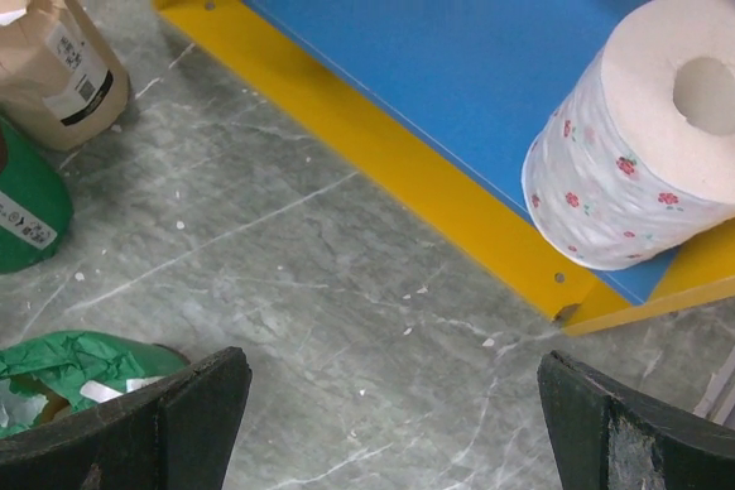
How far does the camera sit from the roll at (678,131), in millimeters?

220 mm.

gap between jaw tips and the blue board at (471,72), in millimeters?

262 mm.

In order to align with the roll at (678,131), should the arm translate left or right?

Right.

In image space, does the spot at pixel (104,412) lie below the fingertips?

Yes.

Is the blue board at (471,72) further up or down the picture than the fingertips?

Up.

